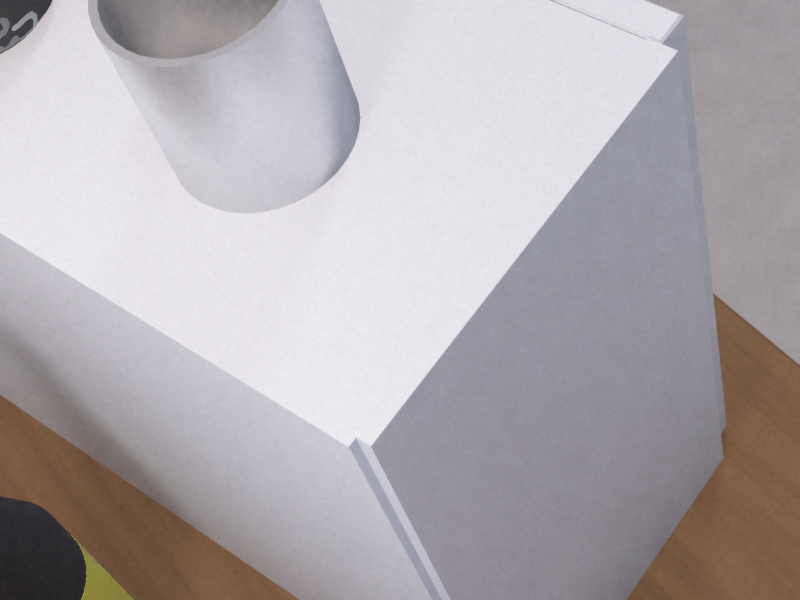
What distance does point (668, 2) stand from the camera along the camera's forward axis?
2.117 metres

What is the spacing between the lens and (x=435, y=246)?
1.650 ft

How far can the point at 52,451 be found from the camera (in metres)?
0.858

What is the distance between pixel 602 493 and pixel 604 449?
0.029 metres

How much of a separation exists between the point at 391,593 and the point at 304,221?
0.557 feet

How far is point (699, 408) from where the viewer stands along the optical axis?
70.8 cm

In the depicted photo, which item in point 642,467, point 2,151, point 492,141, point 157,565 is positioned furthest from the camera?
point 157,565

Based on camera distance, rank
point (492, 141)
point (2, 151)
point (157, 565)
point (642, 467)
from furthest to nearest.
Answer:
1. point (157, 565)
2. point (642, 467)
3. point (2, 151)
4. point (492, 141)

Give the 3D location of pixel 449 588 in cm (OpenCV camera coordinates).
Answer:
(1.7, 10.2, 56.7)

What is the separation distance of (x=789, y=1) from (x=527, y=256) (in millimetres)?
1684

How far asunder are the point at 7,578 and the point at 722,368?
361mm

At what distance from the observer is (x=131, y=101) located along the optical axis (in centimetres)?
56.3

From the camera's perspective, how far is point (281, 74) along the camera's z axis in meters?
0.480

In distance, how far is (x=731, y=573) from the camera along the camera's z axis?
742 mm

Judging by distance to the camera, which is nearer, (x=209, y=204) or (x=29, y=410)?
(x=209, y=204)

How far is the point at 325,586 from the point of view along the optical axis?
70.1 centimetres

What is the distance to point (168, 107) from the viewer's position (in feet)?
1.584

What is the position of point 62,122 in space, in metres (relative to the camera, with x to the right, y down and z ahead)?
(-0.119, -0.062, 0.565)

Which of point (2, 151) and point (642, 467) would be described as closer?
point (2, 151)

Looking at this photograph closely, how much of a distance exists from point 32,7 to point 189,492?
25.0 centimetres

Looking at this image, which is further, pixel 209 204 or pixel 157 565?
pixel 157 565

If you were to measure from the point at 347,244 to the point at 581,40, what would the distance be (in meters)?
0.105

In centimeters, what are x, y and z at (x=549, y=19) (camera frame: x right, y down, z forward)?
(5.0, -9.4, 54.1)
